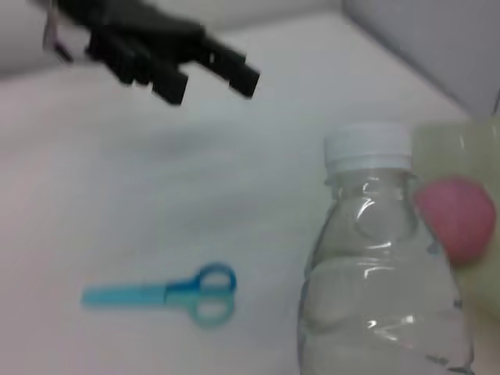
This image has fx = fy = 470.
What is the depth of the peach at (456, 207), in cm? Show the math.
Real size ~ 6.4 cm
Edge pixels: (439, 180), (485, 252)
Apparent size = sqrt((485 - 439)**2 + (252 - 180)**2) = 85 px
Distance from the camera = focal length * real size / apparent size = 470 * 6.4 / 85 = 35.4 cm
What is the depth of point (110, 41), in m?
0.314
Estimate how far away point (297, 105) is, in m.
0.585
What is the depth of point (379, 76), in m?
0.623
